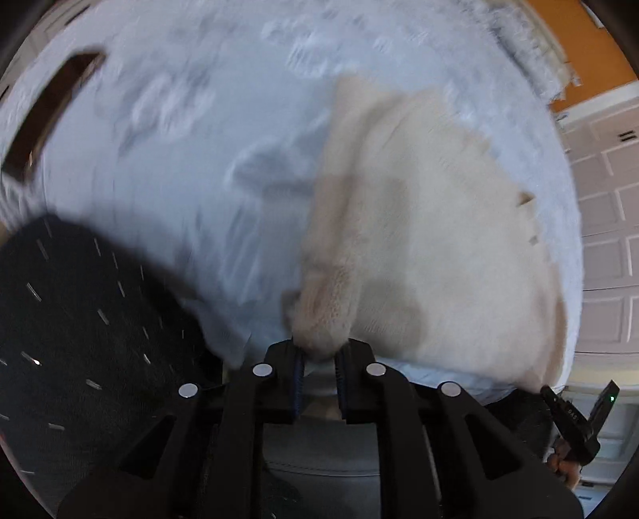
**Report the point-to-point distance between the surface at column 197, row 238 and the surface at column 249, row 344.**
I get 72mm.

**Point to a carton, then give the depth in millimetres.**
I can't answer that: there isn't a carton in the photo.

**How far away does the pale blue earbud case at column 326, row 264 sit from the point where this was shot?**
This image doesn't seem to have a pale blue earbud case in it.

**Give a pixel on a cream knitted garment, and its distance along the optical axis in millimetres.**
column 431, row 248, 197mm

